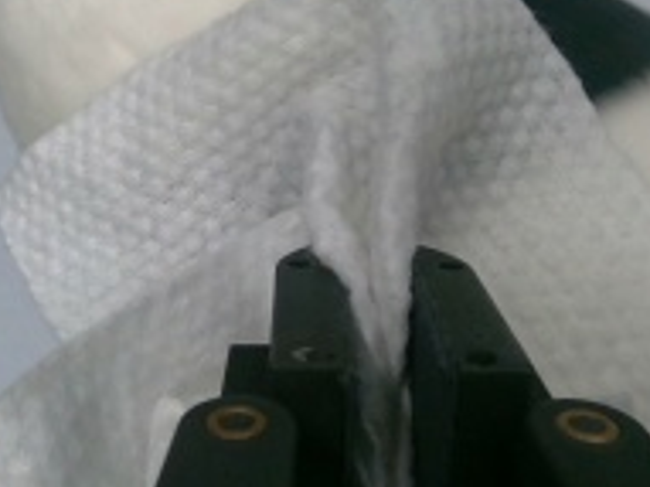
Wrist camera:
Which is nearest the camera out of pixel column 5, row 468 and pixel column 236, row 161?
Pixel column 5, row 468.

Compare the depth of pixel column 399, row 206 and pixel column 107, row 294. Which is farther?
Pixel column 107, row 294.

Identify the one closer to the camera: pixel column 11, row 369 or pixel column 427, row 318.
Pixel column 427, row 318.

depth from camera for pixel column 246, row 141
117 mm.

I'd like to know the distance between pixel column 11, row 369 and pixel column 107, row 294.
113 mm.

